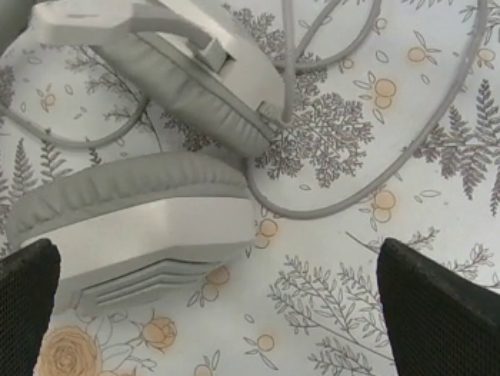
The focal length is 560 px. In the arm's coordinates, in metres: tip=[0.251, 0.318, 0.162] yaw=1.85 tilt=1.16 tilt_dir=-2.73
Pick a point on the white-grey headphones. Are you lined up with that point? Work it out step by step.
White-grey headphones: pixel (123, 220)
Going straight down, the gripper lands at: (302, 293)
Gap right in the picture ≈ -0.051 m
Gap up in the picture ≈ 0.021 m
Picture right, in the arm's axes = (cos(yaw), sin(yaw)) = (cos(1.85), sin(1.85)) = (-0.276, 0.961)
Picture up, in the arm's axes = (-sin(yaw), cos(yaw)) = (-0.961, -0.276)
Move = gap right · picture right + gap up · picture up = -0.051 · (-0.276, 0.961) + 0.021 · (-0.961, -0.276) = (-0.006, -0.055) m
Target = tip + move = (0.251, 0.318) + (-0.006, -0.055) = (0.245, 0.263) m
Distance to move = √((-0.006)² + (-0.055)²) = 0.055 m
Lined up (within 0.02 m)? 0.055 ≥ 0.02, so no
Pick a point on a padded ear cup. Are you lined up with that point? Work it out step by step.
Padded ear cup: pixel (120, 185)
Going straight down, the gripper lands at: (302, 293)
Gap right in the picture ≈ -0.055 m
Gap up in the picture ≈ 0.037 m
Picture right, in the arm's axes = (cos(yaw), sin(yaw)) = (cos(1.85), sin(1.85)) = (-0.276, 0.961)
Picture up, in the arm's axes = (-sin(yaw), cos(yaw)) = (-0.961, -0.276)
Move = gap right · picture right + gap up · picture up = -0.055 · (-0.276, 0.961) + 0.037 · (-0.961, -0.276) = (-0.020, -0.063) m
Target = tip + move = (0.251, 0.318) + (-0.020, -0.063) = (0.231, 0.255) m
Distance to move = √((-0.020)² + (-0.063)²) = 0.066 m
Lined up (within 0.02 m)? 0.066 ≥ 0.02, so no
